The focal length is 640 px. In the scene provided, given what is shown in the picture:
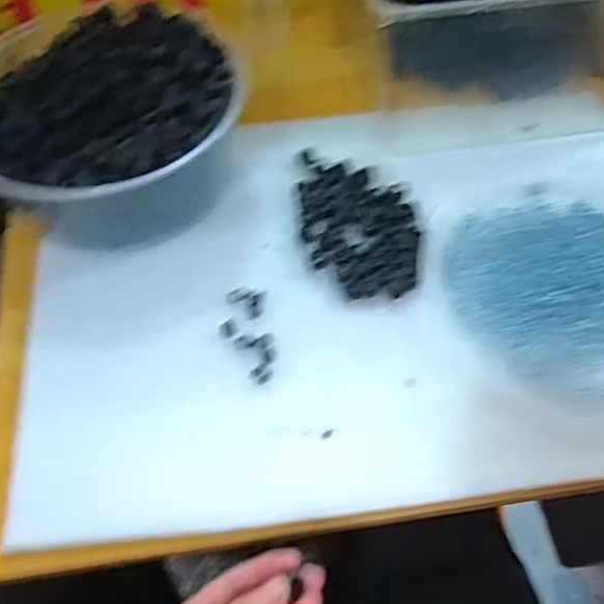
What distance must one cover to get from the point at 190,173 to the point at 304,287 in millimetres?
155

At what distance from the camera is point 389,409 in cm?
47.4

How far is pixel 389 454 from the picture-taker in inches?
17.86

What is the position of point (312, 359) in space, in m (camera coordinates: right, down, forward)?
(0.009, 0.046, 0.496)

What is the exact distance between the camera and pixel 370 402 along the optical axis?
478mm

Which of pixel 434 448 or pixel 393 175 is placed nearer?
pixel 434 448

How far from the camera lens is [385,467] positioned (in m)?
0.448

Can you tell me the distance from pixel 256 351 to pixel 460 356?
6.19 inches

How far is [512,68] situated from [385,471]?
475mm

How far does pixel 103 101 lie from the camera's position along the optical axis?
59.9cm

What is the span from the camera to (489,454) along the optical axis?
450 mm

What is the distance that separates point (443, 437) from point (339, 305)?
5.36 inches

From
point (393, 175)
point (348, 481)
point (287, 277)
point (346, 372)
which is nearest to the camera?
point (348, 481)

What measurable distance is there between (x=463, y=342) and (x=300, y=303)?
0.133m

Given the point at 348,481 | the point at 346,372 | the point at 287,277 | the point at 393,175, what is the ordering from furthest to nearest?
the point at 393,175, the point at 287,277, the point at 346,372, the point at 348,481

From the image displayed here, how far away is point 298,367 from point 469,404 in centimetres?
13.2

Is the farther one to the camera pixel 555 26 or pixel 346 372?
pixel 555 26

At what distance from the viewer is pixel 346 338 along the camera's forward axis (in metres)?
0.507

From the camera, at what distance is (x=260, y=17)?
76.4cm

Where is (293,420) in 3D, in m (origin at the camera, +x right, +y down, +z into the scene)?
(-0.006, 0.088, 0.466)

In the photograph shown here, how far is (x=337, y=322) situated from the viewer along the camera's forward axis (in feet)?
1.689

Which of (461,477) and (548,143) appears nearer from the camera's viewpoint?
(461,477)

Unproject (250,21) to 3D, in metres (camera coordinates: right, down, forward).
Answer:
(-0.059, -0.319, 0.763)
